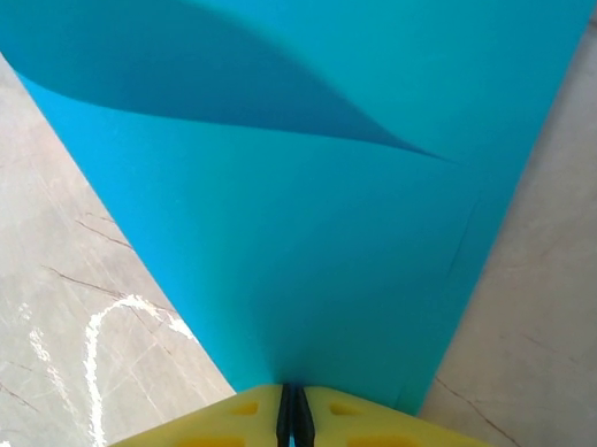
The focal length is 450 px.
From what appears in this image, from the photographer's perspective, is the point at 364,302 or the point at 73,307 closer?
the point at 364,302

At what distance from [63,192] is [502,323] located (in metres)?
0.097

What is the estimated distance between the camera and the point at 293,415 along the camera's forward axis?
8.4cm

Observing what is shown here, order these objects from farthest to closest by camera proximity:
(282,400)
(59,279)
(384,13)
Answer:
(59,279), (282,400), (384,13)

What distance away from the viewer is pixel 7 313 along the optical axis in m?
0.137

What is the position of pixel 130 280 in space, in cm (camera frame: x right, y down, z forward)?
(-4.0, 1.4, 10.5)

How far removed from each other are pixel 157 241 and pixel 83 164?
24mm

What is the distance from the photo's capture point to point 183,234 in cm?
8.4

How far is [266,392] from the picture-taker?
0.267 feet

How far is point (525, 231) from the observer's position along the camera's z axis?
63 mm

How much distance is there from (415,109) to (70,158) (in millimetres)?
78

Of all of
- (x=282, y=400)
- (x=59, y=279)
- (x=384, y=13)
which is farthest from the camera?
(x=59, y=279)

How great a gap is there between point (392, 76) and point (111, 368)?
10.5cm

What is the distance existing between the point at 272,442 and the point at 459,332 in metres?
0.034

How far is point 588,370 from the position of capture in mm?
64

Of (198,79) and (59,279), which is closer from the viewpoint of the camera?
(198,79)

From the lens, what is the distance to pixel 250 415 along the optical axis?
74 mm

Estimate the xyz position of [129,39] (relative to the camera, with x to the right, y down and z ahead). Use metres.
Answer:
(-0.029, -0.031, 0.077)

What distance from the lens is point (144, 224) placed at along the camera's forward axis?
8.9cm

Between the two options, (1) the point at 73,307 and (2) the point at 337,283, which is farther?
(1) the point at 73,307

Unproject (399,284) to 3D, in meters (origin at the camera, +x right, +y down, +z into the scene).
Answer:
(0.016, 0.010, 0.070)

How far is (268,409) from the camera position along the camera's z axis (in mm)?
75
